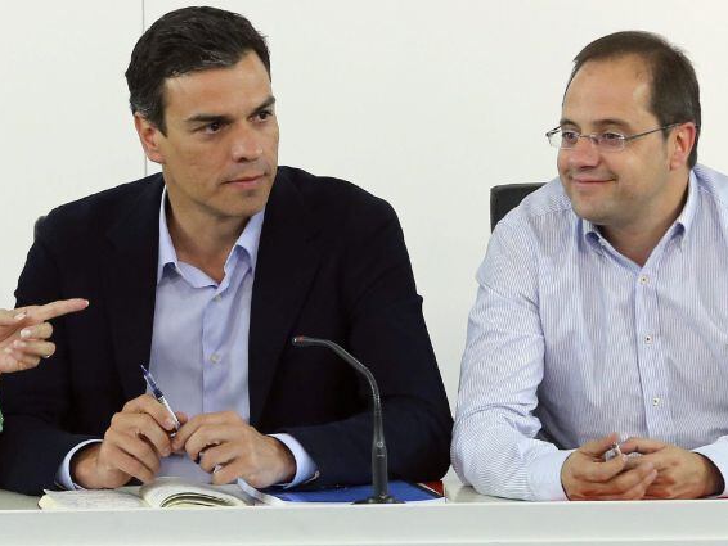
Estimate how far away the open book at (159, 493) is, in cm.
308.9
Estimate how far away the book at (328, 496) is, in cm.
313.1
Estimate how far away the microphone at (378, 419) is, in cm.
303.6
